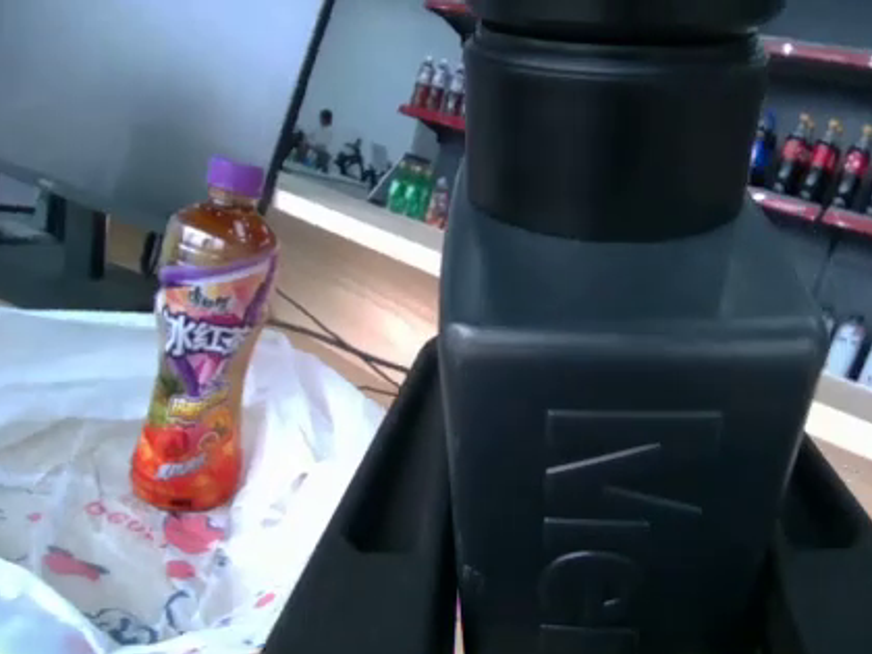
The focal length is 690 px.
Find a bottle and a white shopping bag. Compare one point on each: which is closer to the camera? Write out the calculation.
Bottle: at (221, 241), depth ≈ 39.6 cm
White shopping bag: at (3, 592), depth ≈ 28.8 cm
Compare the depths: 28.8 < 39.6
Closer to the camera: white shopping bag
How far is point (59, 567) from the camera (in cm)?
36.2
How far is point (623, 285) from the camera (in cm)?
6.2
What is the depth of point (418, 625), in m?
0.071
